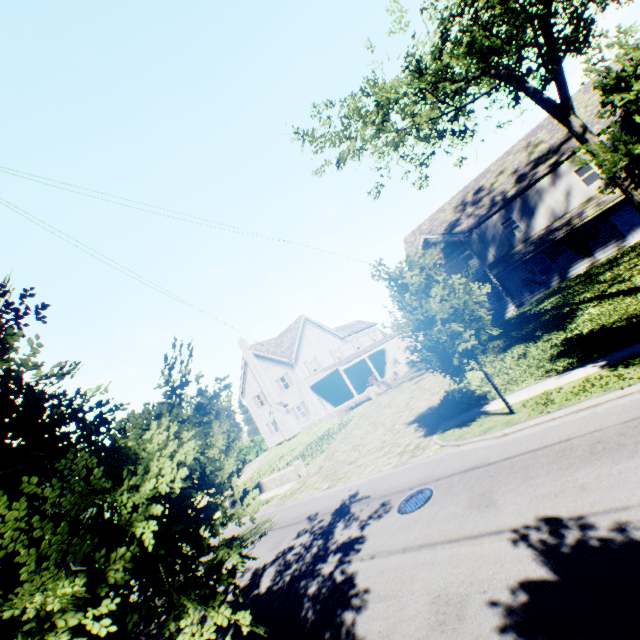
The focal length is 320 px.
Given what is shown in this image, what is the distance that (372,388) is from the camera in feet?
95.3

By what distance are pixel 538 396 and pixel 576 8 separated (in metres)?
12.3

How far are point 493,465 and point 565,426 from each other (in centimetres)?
198

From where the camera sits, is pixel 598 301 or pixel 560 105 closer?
pixel 560 105

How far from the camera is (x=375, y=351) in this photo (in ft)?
128

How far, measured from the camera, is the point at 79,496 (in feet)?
6.49

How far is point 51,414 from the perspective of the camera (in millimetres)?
2932

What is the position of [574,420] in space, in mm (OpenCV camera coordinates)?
(6303, 2489, 7926)

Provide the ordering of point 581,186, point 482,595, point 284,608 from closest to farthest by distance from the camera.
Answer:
point 482,595
point 284,608
point 581,186

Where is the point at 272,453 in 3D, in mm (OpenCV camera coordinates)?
(-5488, 15423, 36969)

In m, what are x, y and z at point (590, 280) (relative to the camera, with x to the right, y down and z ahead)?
(15.15, -2.21, 17.92)

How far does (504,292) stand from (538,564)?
23.2m

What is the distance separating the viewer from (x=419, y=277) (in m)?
10.4

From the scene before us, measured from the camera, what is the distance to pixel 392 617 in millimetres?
5383

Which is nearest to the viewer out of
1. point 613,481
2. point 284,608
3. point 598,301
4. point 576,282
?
point 613,481

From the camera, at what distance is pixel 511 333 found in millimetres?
18281

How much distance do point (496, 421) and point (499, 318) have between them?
16.0m

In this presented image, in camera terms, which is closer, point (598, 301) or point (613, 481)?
point (613, 481)

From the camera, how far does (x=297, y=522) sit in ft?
41.1

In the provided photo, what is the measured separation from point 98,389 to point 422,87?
18.6 m

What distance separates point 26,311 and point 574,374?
1337 cm

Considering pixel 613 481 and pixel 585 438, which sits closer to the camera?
pixel 613 481

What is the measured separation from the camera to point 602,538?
454cm
